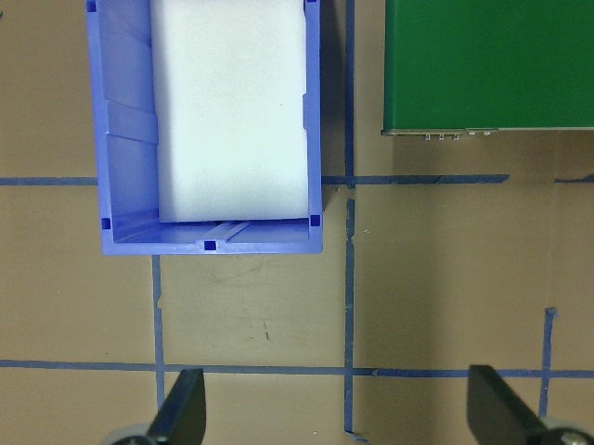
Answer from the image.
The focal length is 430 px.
The distance between the lens and the spot at <172, 144> is 48.7 cm.
The spot at <515, 194> and the spot at <487, 283> sit about 11.0 cm from each other.
The real-world distance between the spot at <391, 371> and the spot at <507, 38> is approximately 39.3 cm.
The spot at <515, 194> sits 50.0 cm from the camera.
A straight line from the spot at <223, 186> to the spot at <172, 144> would be 7.5 cm long.
In this photo, of the spot at <557, 332> and the spot at <507, 38>, the one closer to the camera is the spot at <507, 38>.
Measured from the camera, the spot at <223, 186> is 49.0 cm away.
The camera is separated from the spot at <487, 283> by 51.5 cm.
